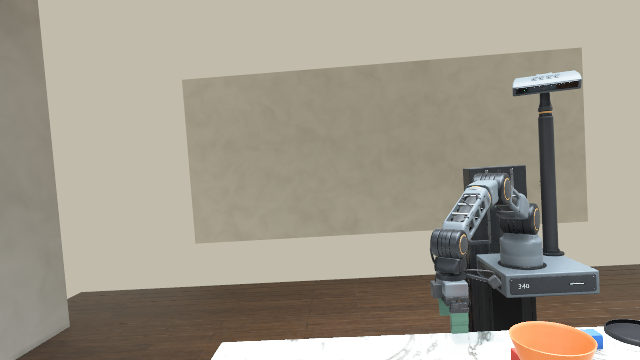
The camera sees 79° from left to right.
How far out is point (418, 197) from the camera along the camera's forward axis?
6.933 m

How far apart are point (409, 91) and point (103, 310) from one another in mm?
5559

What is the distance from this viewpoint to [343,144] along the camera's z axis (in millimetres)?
6957

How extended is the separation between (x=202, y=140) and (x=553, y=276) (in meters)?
6.572

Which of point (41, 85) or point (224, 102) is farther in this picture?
point (224, 102)

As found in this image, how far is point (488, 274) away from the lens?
4.771 ft

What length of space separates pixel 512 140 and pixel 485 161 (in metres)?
0.583

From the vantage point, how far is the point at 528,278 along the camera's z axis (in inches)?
50.96

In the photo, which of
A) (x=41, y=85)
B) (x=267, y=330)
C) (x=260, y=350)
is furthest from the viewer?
(x=41, y=85)

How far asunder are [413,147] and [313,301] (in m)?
3.960

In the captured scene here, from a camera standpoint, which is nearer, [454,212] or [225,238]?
[454,212]

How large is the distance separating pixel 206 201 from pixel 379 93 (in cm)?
368.3

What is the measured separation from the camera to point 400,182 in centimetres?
693.7

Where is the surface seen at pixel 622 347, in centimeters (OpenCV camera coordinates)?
(68.8, 38.1, 88.7)

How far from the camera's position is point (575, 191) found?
6784 mm

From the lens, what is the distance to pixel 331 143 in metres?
6.968

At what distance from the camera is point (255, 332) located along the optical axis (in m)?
3.170

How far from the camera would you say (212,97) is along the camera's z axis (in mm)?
7041

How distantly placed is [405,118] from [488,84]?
153.5cm

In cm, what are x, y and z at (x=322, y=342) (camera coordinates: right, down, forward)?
(0.6, 42.1, 101.0)

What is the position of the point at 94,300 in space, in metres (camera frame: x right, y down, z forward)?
(-2.472, 1.321, 4.272)

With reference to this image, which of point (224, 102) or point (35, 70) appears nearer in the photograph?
point (35, 70)

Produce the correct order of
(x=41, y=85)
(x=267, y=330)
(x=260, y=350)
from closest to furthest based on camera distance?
(x=260, y=350)
(x=267, y=330)
(x=41, y=85)
